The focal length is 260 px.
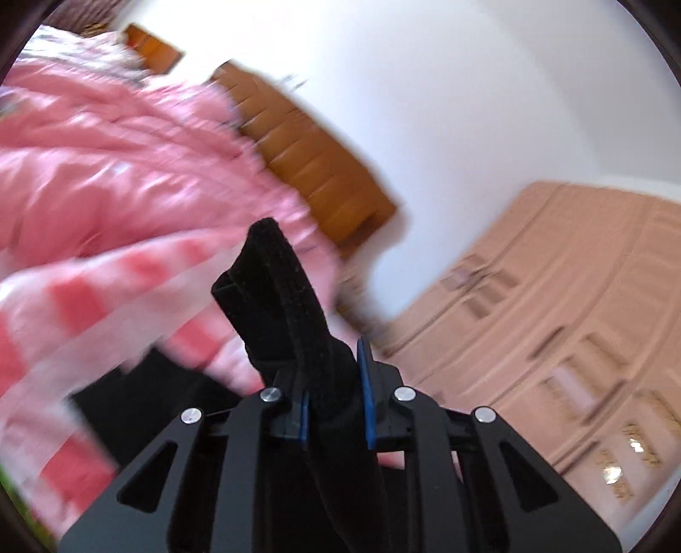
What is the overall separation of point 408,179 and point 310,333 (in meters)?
1.87

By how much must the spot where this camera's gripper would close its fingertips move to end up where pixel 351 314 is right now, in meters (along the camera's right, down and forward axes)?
(0.074, 0.178, 1.471)

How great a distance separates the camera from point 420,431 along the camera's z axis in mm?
63

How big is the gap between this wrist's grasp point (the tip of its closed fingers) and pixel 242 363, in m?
0.22

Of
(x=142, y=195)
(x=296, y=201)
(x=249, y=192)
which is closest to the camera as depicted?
(x=142, y=195)

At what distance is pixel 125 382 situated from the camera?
15.6 cm

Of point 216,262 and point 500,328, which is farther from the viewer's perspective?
point 500,328

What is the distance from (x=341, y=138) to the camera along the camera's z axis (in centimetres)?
165.0

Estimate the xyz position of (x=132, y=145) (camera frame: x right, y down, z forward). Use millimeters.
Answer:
(-504, -326, 427)

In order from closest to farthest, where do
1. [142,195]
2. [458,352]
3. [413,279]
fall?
[142,195] < [458,352] < [413,279]

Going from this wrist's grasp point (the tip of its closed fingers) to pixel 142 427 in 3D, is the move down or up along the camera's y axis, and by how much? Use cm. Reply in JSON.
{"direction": "down", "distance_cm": 8.5}

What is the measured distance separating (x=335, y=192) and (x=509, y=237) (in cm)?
122.8

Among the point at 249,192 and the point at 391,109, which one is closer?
the point at 249,192

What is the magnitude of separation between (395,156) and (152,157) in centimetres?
158.9

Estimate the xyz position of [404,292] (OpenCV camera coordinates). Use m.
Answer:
(0.503, 0.104, 1.989)

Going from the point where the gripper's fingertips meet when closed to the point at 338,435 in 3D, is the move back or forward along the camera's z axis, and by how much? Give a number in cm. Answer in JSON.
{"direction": "back", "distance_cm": 5.1}

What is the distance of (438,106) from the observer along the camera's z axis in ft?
5.06

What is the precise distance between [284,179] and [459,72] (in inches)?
63.86

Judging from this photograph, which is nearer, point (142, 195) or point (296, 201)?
point (142, 195)

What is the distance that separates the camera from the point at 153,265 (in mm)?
262

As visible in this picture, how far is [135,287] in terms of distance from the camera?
22.1 centimetres

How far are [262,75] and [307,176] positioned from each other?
97.6cm

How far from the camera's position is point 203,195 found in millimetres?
546

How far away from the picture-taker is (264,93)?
1.49m

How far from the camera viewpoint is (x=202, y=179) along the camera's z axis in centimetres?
61.5

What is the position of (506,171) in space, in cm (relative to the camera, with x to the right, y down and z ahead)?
(132.1, -85.3, 164.7)

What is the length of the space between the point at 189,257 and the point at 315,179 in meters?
1.41
